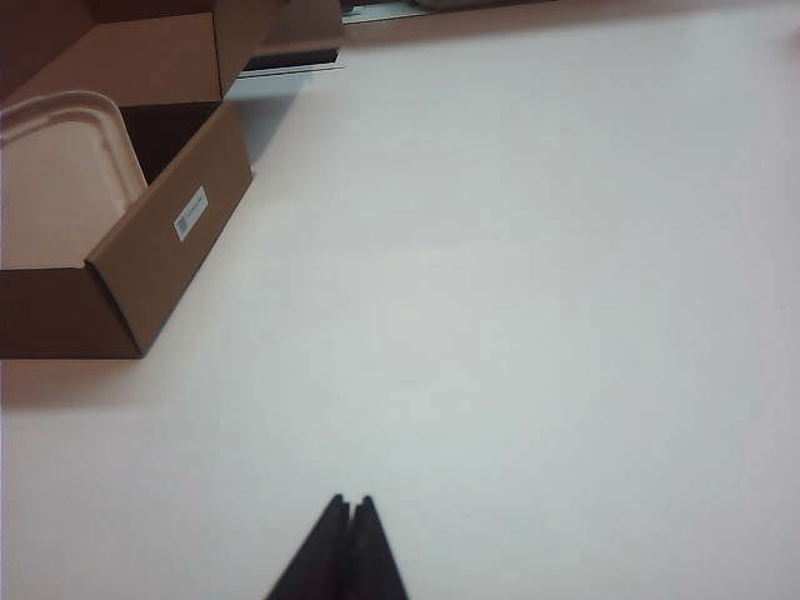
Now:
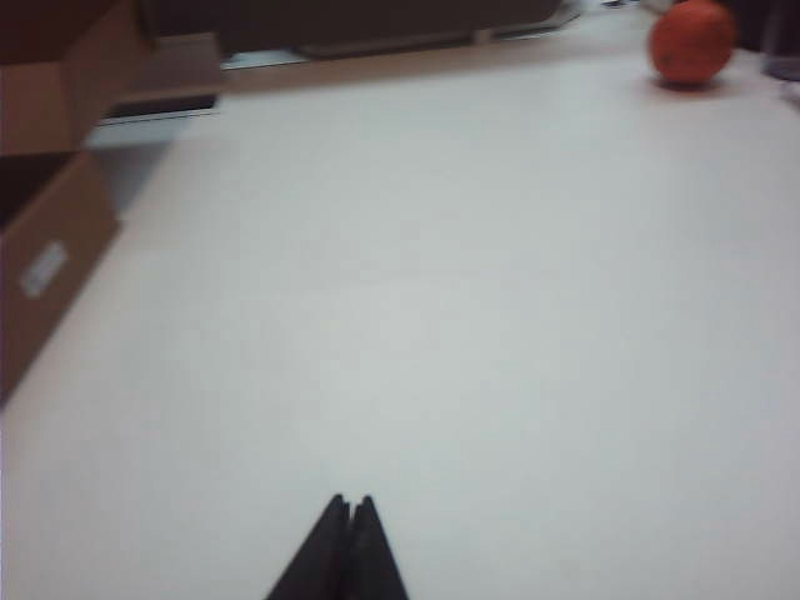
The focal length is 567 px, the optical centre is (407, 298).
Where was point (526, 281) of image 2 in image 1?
[668, 245]
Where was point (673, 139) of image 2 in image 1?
out of view
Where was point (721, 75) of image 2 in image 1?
out of view
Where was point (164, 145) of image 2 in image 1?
[291, 99]
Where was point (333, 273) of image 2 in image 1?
[459, 228]
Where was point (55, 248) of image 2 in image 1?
[200, 193]
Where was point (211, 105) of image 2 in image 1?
[334, 59]
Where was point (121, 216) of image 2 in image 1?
[254, 168]
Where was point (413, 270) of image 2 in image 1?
[542, 229]
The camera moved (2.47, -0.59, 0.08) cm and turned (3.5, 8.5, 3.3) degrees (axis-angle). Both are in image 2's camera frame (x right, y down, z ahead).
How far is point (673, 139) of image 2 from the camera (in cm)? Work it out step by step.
Match in image 1: out of view, so can't triangulate
Depth ≈ 47.6 cm
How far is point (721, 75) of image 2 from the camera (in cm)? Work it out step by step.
Match in image 1: out of view, so can't triangulate
Depth ≈ 58.7 cm
